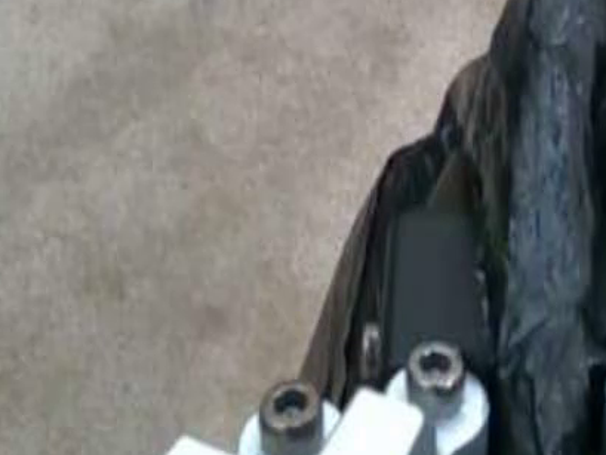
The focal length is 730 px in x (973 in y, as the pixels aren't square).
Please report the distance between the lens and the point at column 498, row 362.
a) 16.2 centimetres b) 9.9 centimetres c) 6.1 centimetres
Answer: b)
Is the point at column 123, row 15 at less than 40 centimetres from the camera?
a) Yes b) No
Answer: b)
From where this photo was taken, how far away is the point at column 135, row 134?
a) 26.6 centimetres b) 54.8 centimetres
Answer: b)
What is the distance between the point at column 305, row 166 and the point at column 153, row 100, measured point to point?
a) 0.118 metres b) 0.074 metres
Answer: a)
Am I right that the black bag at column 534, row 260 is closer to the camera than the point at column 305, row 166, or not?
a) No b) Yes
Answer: b)
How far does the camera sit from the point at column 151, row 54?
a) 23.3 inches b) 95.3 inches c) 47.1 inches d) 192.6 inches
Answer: a)
